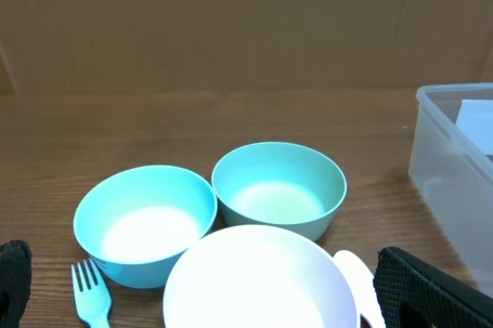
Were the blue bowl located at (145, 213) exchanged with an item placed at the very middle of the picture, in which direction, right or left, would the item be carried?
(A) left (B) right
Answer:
A
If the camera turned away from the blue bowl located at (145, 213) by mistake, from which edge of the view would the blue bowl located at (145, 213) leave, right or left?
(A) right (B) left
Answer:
B
